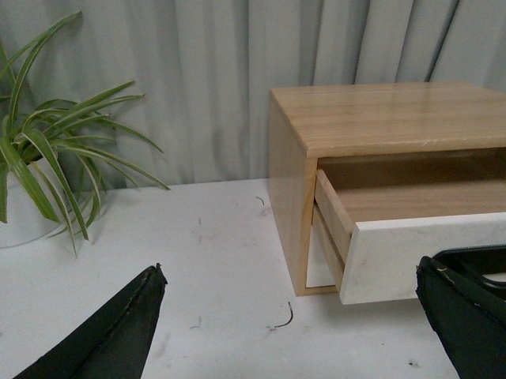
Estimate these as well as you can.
the drawer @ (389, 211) sideways distance from gripper = Right by 15.2cm
the drawer forward separation from the jaw tips along the gripper's axis = 23.2cm
